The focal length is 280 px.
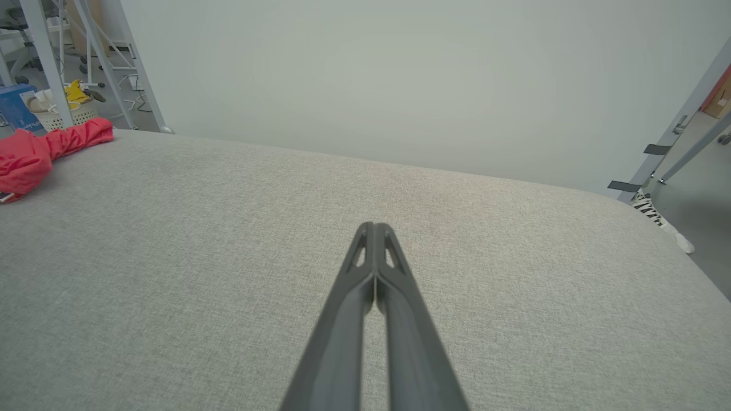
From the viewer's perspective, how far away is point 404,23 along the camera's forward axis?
0.51 metres

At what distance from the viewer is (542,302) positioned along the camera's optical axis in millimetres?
253

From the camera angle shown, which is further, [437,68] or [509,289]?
[437,68]

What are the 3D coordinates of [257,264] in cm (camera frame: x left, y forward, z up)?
(10.1, 26.5, -5.7)

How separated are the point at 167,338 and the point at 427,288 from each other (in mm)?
216

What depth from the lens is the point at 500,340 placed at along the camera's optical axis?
22.3 cm

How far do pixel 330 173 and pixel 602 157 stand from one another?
0.57 meters

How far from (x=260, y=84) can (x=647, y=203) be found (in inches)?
39.13

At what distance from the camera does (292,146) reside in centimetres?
72.7

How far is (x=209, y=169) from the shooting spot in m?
0.39

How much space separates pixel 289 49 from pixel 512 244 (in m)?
0.56

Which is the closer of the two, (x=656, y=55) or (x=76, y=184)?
(x=76, y=184)

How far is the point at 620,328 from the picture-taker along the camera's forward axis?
240 millimetres

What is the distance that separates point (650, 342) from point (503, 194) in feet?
0.73

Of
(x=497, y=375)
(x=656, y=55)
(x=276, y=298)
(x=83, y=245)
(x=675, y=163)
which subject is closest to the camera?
(x=497, y=375)

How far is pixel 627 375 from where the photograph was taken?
20.8 centimetres

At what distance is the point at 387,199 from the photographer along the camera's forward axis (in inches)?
14.24

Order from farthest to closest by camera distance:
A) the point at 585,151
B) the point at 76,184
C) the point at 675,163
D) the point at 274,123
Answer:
the point at 675,163 > the point at 274,123 > the point at 585,151 > the point at 76,184

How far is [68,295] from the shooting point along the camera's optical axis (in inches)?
9.06

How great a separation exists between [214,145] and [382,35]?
14.48 inches

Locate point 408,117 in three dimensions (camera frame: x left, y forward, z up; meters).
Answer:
(-0.096, 0.612, 0.189)

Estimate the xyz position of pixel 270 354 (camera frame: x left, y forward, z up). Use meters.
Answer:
(0.070, 0.206, -0.112)
